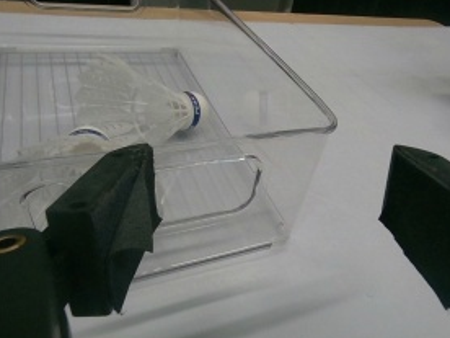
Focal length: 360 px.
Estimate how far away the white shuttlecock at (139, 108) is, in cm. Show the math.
Actual size ≈ 6.9 cm
Opposite edges: (81, 86), (189, 128)
Size in the image = √((189 − 81)² + (128 − 86)²) = 116 px
Distance = focal length × actual size ÷ size in the image = 360 × 6.9 ÷ 116 = 21.4 cm
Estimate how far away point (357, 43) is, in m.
0.47
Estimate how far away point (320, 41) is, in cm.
45.5
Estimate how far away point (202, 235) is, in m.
0.16
